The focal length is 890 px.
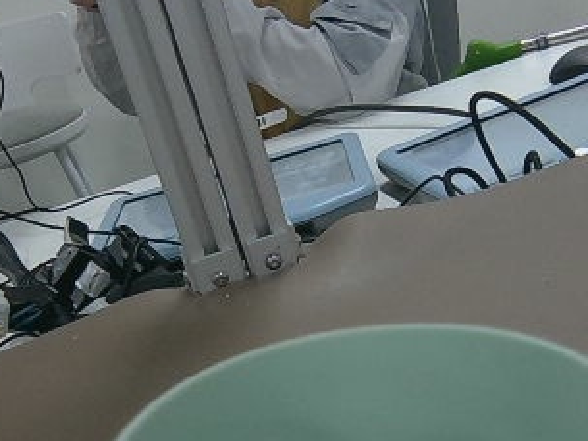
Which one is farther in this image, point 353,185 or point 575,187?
point 353,185

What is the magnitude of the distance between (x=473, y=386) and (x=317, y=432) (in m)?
0.030

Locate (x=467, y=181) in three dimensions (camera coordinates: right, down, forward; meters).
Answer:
(0.145, -0.032, 0.747)

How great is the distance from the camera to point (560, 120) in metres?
0.896

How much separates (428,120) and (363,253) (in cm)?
58.4

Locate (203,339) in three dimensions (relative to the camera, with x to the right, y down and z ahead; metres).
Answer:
(-0.049, 0.064, 0.480)

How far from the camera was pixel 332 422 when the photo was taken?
0.526ft

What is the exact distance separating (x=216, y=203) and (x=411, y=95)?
790 mm

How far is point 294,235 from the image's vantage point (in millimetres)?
534

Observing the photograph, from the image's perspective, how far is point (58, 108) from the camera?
2.151 metres

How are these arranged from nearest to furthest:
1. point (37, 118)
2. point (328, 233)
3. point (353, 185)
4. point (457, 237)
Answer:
point (457, 237) → point (328, 233) → point (353, 185) → point (37, 118)

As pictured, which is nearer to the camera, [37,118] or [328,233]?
[328,233]

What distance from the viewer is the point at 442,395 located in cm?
15.6

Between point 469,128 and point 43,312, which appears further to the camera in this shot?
point 469,128

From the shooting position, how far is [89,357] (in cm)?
50.0

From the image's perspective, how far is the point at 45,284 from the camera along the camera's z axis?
2.580ft

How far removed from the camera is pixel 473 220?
0.532 metres

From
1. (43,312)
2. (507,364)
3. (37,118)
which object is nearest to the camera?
(507,364)

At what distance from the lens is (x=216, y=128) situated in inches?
19.84

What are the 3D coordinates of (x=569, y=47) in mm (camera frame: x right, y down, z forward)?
(389, -245, 1268)

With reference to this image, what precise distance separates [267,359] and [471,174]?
545 millimetres

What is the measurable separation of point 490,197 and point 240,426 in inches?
16.87

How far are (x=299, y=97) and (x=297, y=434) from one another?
1094 mm
